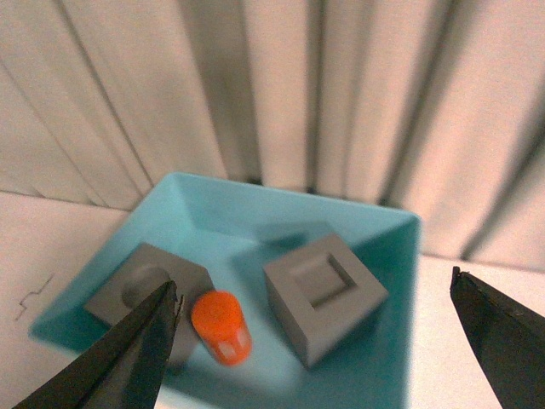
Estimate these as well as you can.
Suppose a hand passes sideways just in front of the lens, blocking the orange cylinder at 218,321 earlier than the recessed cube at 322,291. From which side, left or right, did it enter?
Left.
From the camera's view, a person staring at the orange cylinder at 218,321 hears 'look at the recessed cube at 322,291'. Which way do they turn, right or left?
Right.
